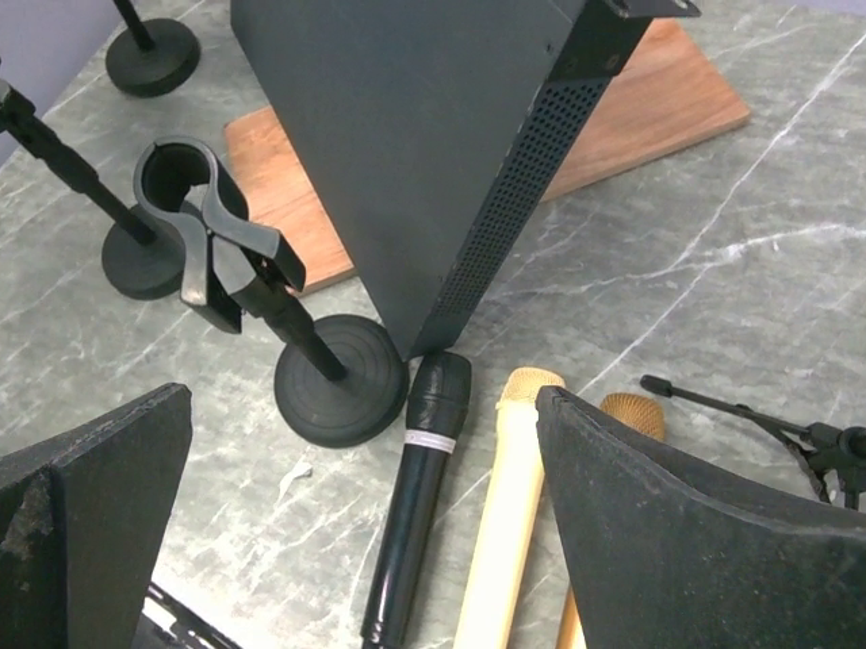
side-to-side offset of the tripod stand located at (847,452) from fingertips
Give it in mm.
266 millimeters to the right.

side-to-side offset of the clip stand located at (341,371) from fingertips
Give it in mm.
27 millimeters to the left.

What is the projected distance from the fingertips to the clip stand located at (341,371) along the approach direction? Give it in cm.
Approx. 18.2 centimeters.

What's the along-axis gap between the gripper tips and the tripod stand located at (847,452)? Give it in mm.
Close to 73 millimeters.

